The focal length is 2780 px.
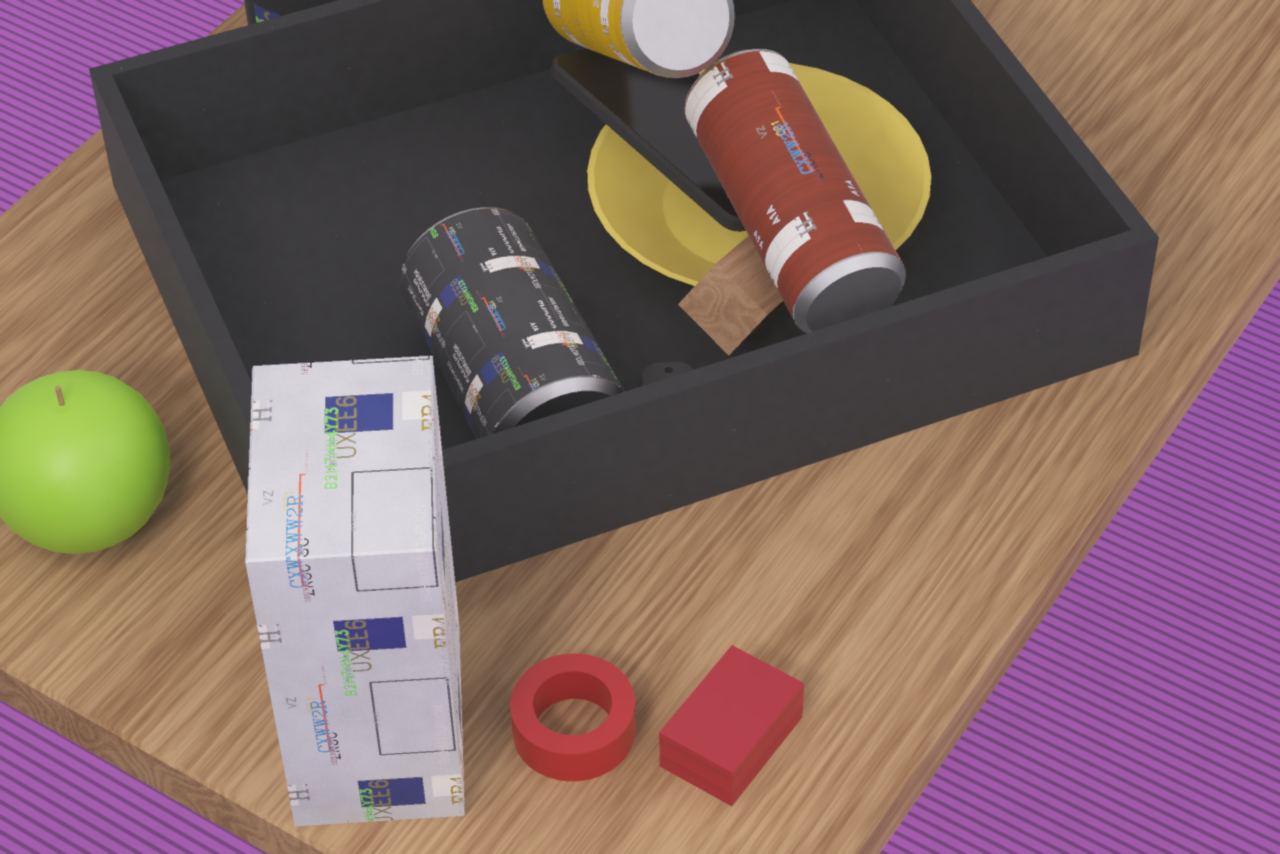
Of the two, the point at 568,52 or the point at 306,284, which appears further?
the point at 568,52

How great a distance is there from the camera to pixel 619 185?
4.347 feet

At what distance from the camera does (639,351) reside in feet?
4.18

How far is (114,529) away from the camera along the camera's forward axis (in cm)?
116.8

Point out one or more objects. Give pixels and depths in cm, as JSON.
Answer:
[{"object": "box", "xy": [356, 588], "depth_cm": 99.6}, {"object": "block", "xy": [731, 725], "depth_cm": 110.6}]

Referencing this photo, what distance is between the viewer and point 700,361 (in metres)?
1.27

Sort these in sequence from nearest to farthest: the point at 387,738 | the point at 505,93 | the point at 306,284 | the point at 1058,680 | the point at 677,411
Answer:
1. the point at 387,738
2. the point at 677,411
3. the point at 306,284
4. the point at 505,93
5. the point at 1058,680

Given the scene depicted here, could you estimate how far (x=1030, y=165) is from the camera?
1.30 metres

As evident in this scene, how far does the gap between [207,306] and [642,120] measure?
0.786ft

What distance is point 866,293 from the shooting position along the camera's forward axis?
1.20 metres

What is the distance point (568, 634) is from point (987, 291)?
233mm

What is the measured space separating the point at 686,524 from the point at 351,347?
186 mm

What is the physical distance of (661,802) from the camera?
3.642 ft

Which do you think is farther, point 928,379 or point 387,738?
point 928,379

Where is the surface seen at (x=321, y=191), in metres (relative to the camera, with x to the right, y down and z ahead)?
(-0.155, -0.114, 1.348)

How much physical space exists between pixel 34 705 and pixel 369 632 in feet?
0.72

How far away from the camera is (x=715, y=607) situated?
1.18 m

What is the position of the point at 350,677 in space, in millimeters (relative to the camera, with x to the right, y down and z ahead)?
(-108, 93, 1034)
